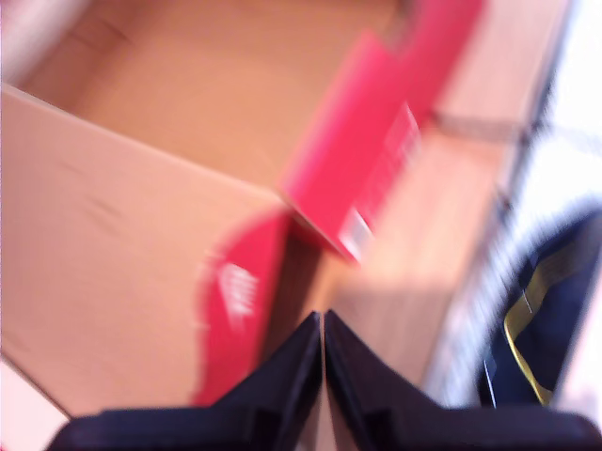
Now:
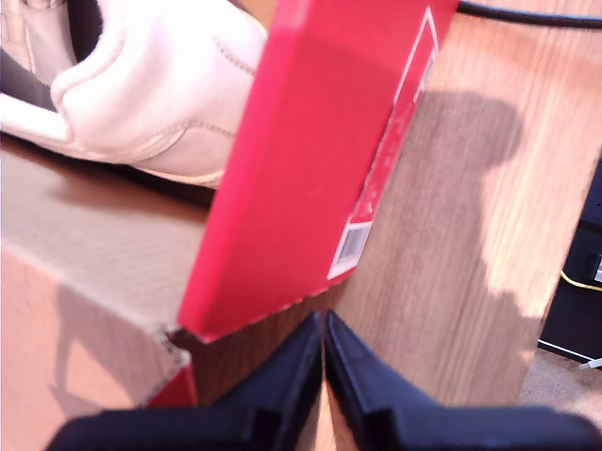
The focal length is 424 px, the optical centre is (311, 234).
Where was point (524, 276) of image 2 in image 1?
[444, 262]
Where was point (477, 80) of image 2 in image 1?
[423, 151]
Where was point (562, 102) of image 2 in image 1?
[469, 165]
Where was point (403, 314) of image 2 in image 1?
[367, 286]
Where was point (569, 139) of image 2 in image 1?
[473, 185]
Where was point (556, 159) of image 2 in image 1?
[465, 195]
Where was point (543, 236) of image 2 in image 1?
[456, 238]
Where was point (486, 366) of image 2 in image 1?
[418, 320]
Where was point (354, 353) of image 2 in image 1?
on the gripper
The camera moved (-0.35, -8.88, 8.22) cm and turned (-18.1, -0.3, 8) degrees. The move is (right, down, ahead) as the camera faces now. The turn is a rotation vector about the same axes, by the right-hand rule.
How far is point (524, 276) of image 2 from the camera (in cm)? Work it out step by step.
Same point in image 1: (444, 262)
Lens distortion: small
Corrected for the turn = (444, 262) rotated by (18.1, 0.3, -8) degrees = (444, 106)
Shift in y = 106 - 276 = -170 px
Pixels from centre = 106 - 234 = -128 px
Depth = (focal length × move down - pixels from centre × move ahead) / shift = (424 × (-8.88) - (-128) × 8.22) / (-170) = (-3765.12 - (-1052.16)) / (-170) = -2712.96 / (-170) = 16.0 cm
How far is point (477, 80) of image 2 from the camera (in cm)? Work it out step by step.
Same point in image 1: (423, 151)
Lens distortion: small
Corrected for the turn = (423, 151) rotated by (18.1, 0.3, -8) degrees = (416, -21)
Shift in y = -21 - 80 = -101 px
Pixels from centre = -21 - 234 = -255 px
Depth = (focal length × move down - pixels from centre × move ahead) / shift = (424 × (-8.88) - (-255) × 8.22) / (-101) = (-3765.12 - (-2096.1)) / (-101) = -1669.02 / (-101) = 16.5 cm
